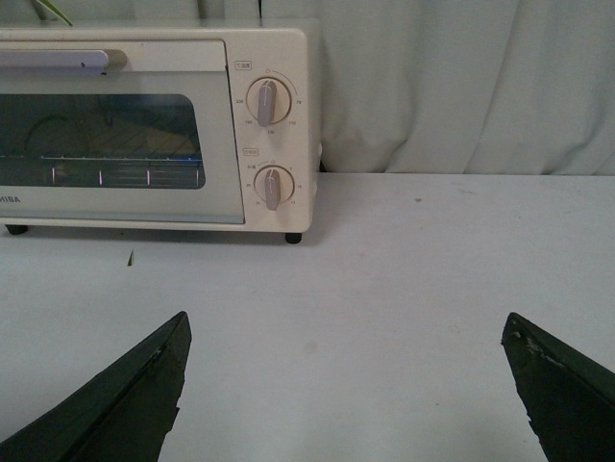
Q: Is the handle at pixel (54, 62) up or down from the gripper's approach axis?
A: Up.
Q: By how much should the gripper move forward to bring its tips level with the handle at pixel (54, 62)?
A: Roughly 0.239 metres.
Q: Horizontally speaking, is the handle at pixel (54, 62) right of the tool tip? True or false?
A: false
